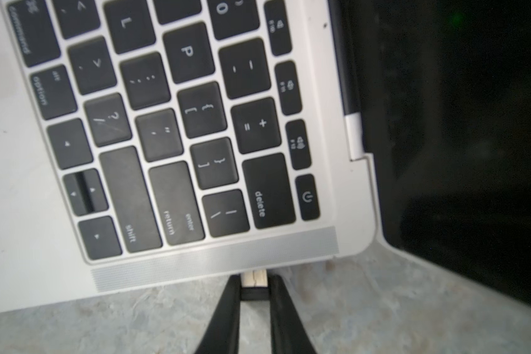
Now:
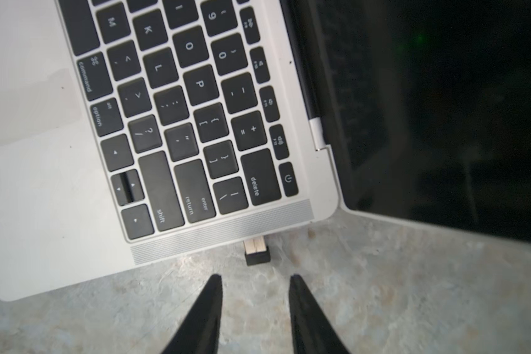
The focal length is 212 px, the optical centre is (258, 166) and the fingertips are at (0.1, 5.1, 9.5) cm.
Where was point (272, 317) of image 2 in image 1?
out of view
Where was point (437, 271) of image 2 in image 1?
[489, 323]
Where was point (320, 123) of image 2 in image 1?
[359, 121]
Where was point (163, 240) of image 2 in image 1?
[134, 265]
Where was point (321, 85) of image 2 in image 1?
[365, 66]
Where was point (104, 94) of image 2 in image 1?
[48, 59]
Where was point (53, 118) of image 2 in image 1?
out of view
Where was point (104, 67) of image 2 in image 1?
[46, 17]
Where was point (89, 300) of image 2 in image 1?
[48, 320]
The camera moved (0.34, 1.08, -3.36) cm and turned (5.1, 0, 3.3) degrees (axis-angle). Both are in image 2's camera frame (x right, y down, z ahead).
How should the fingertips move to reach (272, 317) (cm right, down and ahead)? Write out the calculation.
In image 1: out of view, so can't triangulate
Depth ~ 13.1 cm
Right of the camera ~ 0.9 cm
Down from the camera ~ 8.7 cm
Offset = (right, down, depth) - fingertips = (0.9, 8.7, 13.1) - (0.1, 5.1, 9.5) = (0.8, 3.6, 3.6) cm
Is that point where the fingertips would close? no
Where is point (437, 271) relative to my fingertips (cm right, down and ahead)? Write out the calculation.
In image 1: (489, 323)
Lens distortion: small
Without the rotation = (489, 323) rotated by (-5.1, 0, -3.3) degrees = (515, 339)
Parallax in x = 515 - 437 = 78 px
Pixels from centre = 515 - 258 = 257 px
Depth = (focal length * move right - pixels from centre * move ahead) / parallax = (212 * 0.34 - 257 * (-3.36)) / 78 = (72.08 - (-863.52)) / 78 = 935.6 / 78 = 12.0 cm
Right of the camera ~ 10.2 cm
Down from the camera ~ 5.6 cm
Offset = (right, down, depth) - fingertips = (10.2, 5.6, 12.0) - (0.1, 5.1, 9.5) = (10.1, 0.5, 2.5) cm
Is that point where the fingertips would close? no
